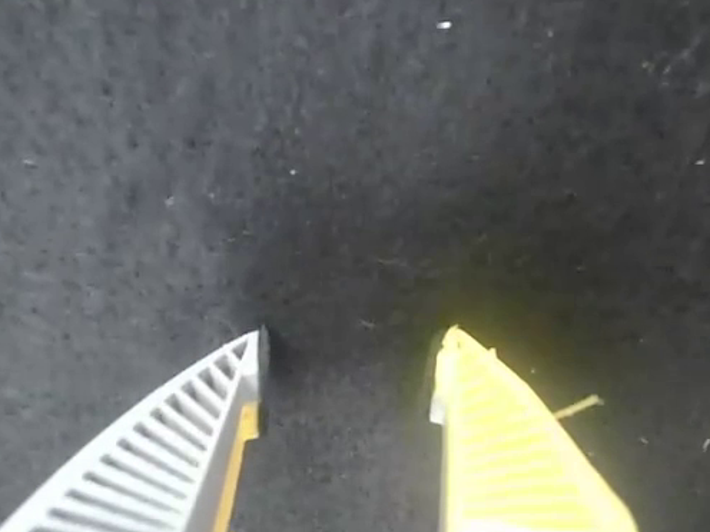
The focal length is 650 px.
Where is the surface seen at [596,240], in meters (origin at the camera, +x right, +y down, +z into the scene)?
(0.042, -0.004, 0.115)

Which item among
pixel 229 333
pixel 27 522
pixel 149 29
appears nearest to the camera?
pixel 27 522

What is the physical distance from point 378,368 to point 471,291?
2.3 cm

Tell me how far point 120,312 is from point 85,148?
3.0 cm

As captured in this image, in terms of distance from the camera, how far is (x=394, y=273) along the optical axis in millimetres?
117

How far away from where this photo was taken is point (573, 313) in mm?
120

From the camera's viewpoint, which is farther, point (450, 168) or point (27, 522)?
point (450, 168)

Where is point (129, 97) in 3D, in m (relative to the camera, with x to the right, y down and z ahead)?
(-0.036, -0.027, 0.103)

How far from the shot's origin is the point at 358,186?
110 mm

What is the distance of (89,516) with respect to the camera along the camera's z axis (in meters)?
0.080

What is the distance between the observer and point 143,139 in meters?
0.106

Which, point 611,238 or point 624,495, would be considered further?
point 624,495

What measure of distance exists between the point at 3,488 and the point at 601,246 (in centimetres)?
12.6

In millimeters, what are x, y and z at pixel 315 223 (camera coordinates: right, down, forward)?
(-7, -7, 112)

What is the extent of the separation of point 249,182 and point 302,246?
0.015 meters

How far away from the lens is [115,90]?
103 mm

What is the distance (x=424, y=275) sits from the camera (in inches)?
4.60

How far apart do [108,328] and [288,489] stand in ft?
0.162

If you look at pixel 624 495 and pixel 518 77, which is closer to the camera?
pixel 518 77

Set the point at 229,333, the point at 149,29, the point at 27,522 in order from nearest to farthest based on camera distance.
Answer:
the point at 27,522 → the point at 149,29 → the point at 229,333

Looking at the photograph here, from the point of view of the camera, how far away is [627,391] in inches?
5.00

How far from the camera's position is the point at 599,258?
0.381ft

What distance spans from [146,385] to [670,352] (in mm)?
98
